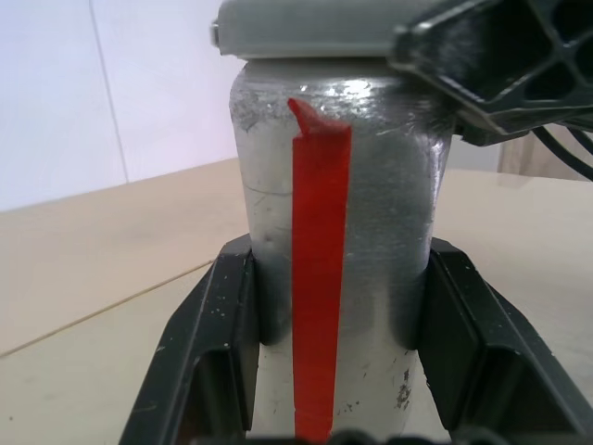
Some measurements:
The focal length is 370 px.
**Distance of the spot at pixel (357, 373) from the lens? In centimetres, please.**
7.9

**Need depth of the spot at pixel (397, 108) from the camera. In centimetres, please.**
5.8

**What distance is the spot at pixel (404, 408) from the camera at? In centimetres, please.**
9.3

